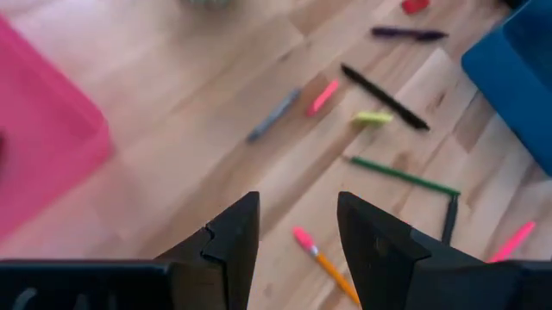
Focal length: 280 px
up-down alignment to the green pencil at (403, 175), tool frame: Down 0.083 meters.
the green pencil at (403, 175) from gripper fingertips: 0.276 meters.
